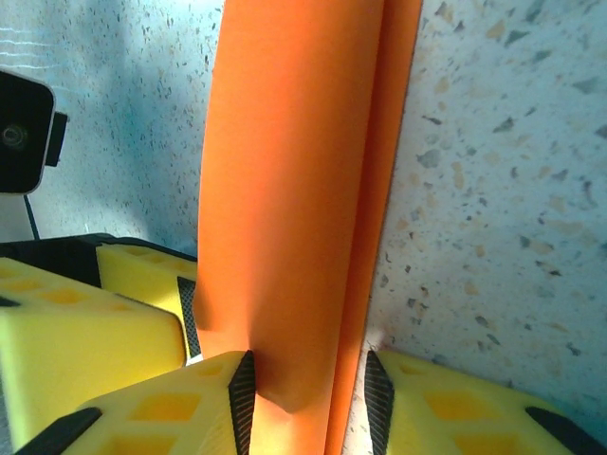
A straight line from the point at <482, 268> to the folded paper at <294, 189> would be 40 mm long.
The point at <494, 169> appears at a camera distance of 63 mm.
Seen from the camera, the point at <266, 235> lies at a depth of 87 mm.
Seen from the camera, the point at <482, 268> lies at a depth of 69 mm.
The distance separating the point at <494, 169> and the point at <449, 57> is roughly 21 mm.
